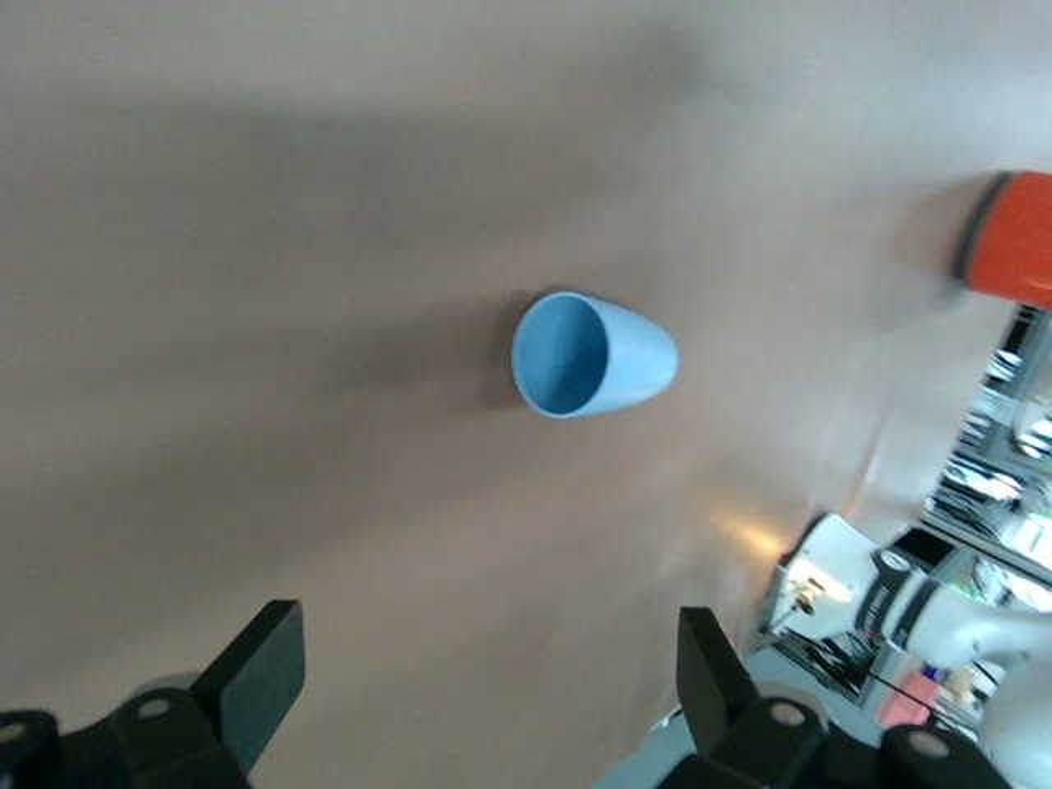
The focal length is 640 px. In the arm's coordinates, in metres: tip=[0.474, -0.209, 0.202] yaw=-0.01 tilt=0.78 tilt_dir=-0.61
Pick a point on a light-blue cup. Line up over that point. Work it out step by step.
Light-blue cup: at (589, 354)
Spot straight below the gripper: (234, 377)
Error right in the picture ≈ 0.236 m
Error up in the picture ≈ -0.059 m (measured parallel to the ground, though from here the point appears above the landing spot)
Picture right, in the arm's axes = (cos(yaw), sin(yaw)) = (cos(-0.01), sin(-0.01)) = (1.000, -0.010)
Picture up, in the arm's axes = (-sin(yaw), cos(yaw)) = (0.010, 1.000)
Move = error right * picture right + error up * picture up = 0.236 * (1.000, -0.010) + (-0.059) * (0.010, 1.000) = (0.235, -0.061) m
Goal = tip + move = (0.474, -0.209) + (0.235, -0.061) = (0.709, -0.270) m
Length of the move = sqrt(0.235^2 + (-0.061)^2) = 0.243 m
Lined up before moving (within 0.02 m)? 0.243 >= 0.02, so no
